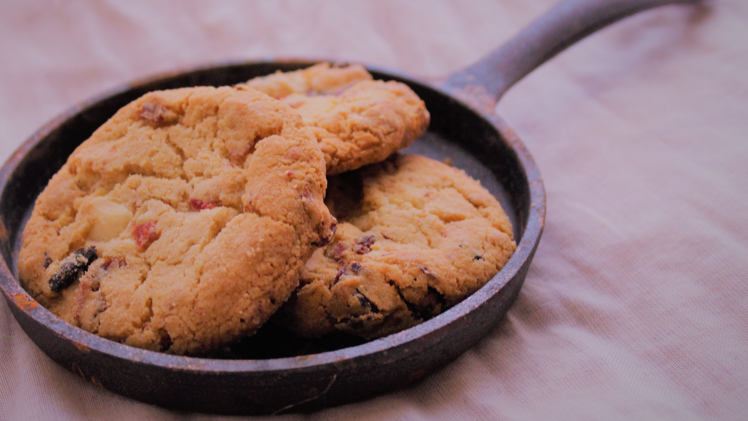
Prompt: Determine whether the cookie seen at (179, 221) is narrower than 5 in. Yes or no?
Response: yes

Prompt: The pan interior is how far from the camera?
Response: 13.3 in

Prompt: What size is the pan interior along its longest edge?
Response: 6.2 in

